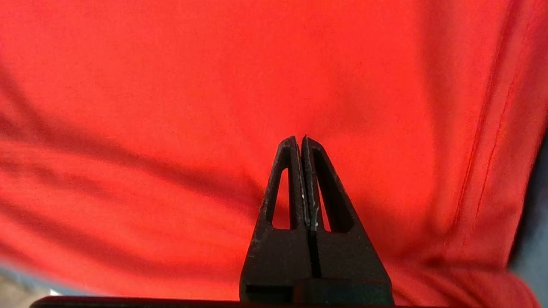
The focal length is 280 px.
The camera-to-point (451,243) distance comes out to 13cm.
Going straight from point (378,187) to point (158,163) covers 12cm.
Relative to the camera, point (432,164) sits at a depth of 13cm.
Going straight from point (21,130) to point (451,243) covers 26cm.
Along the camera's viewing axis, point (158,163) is 16cm out.
